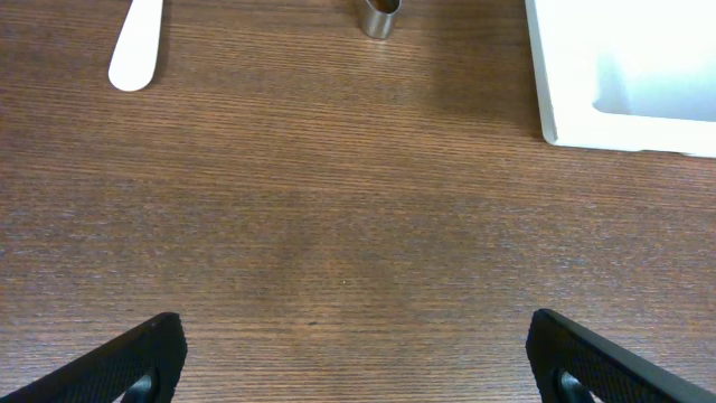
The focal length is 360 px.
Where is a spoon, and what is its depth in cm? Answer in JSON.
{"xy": [132, 63], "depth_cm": 19.2}
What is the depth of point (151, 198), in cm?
17.6
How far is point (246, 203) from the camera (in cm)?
17.9
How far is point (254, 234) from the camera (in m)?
0.175
